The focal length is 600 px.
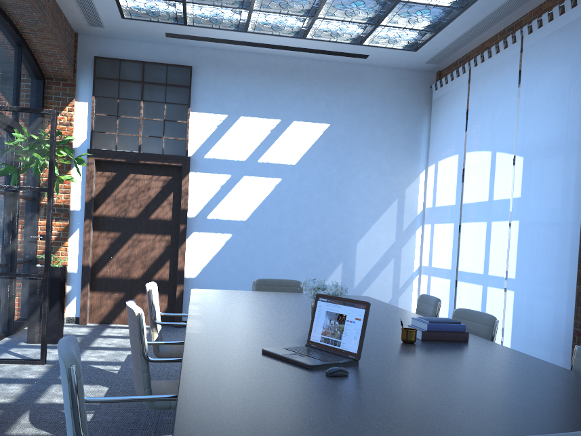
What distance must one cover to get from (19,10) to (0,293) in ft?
9.93

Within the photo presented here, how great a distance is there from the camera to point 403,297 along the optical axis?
9.09m

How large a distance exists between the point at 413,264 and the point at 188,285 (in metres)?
3.38

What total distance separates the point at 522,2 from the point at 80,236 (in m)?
6.25

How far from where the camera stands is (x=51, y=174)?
5827 millimetres

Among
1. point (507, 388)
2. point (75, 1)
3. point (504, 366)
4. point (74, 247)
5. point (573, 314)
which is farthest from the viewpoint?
point (74, 247)

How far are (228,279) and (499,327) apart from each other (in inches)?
152

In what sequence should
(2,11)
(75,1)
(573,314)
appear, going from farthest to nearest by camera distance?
1. (75,1)
2. (2,11)
3. (573,314)

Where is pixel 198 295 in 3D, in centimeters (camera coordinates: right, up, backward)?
(-81, -68, -524)

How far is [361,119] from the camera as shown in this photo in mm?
9057

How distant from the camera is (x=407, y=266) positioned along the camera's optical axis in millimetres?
9109

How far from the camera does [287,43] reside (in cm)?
831

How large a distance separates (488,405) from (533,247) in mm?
4405

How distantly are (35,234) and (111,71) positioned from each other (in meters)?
3.44

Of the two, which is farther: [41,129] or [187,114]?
[187,114]

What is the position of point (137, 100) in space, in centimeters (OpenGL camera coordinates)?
(-212, 163, -851)

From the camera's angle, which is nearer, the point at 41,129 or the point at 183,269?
the point at 41,129

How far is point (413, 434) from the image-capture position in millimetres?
1690

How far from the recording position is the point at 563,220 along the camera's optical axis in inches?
221

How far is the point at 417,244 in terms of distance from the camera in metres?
9.15

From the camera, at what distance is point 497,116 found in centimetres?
705

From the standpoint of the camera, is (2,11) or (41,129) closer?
(41,129)

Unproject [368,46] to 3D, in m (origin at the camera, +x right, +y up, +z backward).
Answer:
(1.05, 2.31, -8.27)
